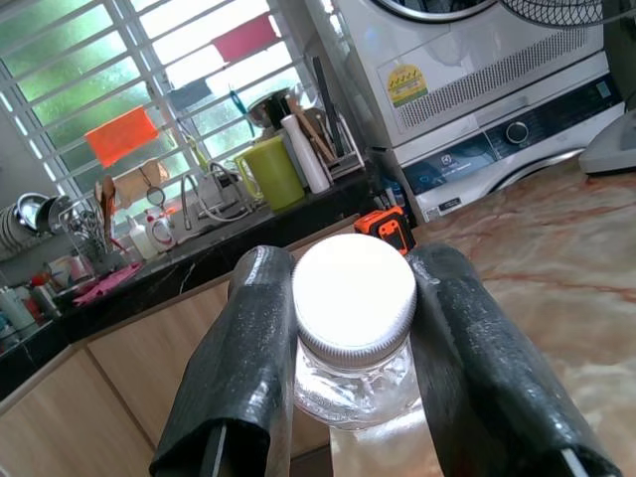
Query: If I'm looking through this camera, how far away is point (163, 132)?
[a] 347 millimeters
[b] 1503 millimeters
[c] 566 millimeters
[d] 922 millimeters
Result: b
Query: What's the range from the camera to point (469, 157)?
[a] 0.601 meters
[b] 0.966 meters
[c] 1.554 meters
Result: b
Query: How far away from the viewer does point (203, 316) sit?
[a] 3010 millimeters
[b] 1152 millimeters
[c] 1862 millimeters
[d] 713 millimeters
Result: b
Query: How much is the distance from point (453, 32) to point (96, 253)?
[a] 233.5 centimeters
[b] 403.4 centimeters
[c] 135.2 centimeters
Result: c
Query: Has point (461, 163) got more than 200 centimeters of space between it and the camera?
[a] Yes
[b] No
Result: b
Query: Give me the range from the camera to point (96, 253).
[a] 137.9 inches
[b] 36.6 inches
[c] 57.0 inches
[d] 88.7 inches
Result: c
